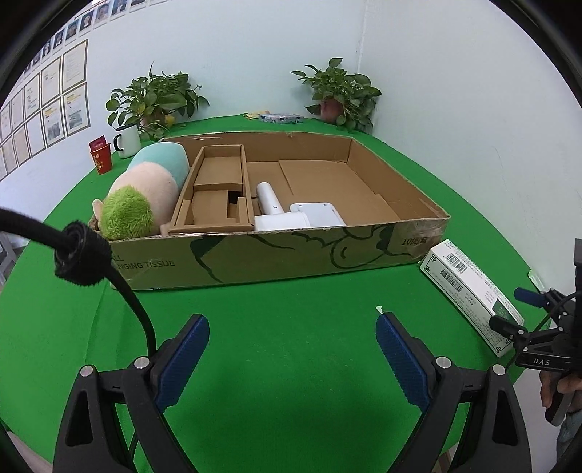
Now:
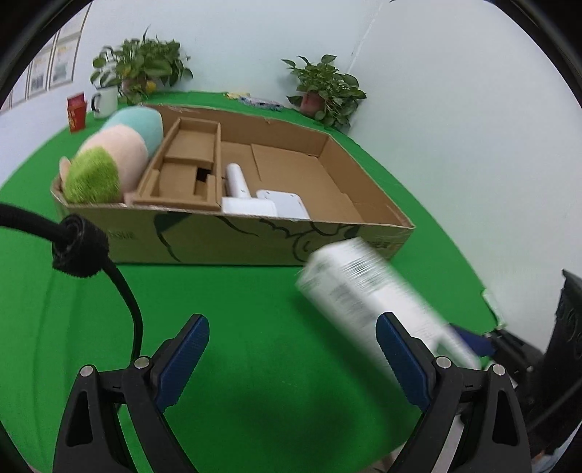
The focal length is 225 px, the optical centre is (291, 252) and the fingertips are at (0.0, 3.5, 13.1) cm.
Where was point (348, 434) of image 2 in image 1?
[390, 433]
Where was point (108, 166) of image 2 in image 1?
[139, 202]
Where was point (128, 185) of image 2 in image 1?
[163, 217]
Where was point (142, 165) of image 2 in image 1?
[173, 197]
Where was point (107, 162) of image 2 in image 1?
[138, 198]
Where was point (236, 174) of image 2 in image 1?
[267, 192]
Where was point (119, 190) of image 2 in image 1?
[154, 222]
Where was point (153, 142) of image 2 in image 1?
[179, 173]
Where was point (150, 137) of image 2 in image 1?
[176, 169]
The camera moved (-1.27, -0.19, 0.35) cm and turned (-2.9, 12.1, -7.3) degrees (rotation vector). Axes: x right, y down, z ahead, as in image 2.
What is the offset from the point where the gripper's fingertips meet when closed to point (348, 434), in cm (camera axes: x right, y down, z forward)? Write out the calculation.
Same point in image 1: (390, 433)
Lens distortion: too large to triangulate
Depth by eye ≈ 13.6 cm
Right of the camera ≈ 4.7 cm
Down from the camera ≈ 15.1 cm
From the fingertips = (right, down, depth) - fingertips = (4.7, 15.1, 13.6) - (0.0, 3.5, 13.1) = (4.7, 11.6, 0.5) cm
Between the fingers? no
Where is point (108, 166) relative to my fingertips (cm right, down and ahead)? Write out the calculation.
Same point in image 1: (139, 202)
Lens distortion: too large to triangulate
Depth by eye ≈ 14.8 cm
Right of the camera ≈ -17.3 cm
Down from the camera ≈ -8.1 cm
From the fingertips = (right, down, depth) - fingertips = (-17.3, -8.1, 14.8) - (0.0, 3.5, 13.1) = (-17.3, -11.6, 1.7) cm
Between the fingers? no
